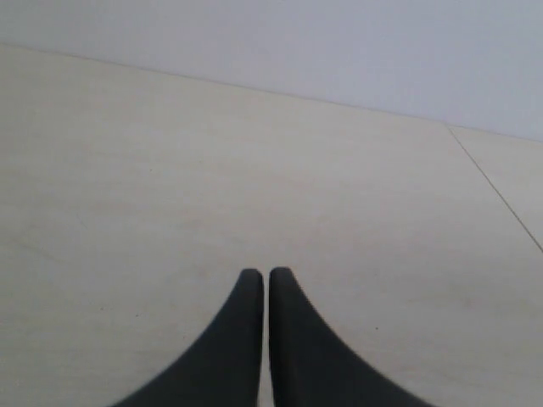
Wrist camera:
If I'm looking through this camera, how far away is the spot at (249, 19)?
0.599 m.
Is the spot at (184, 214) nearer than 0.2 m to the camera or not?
No.
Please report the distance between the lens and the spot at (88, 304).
0.303 m.
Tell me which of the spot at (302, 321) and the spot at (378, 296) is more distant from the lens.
The spot at (378, 296).
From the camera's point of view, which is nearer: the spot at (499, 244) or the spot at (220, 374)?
The spot at (220, 374).
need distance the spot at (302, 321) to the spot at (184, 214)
0.325 m.
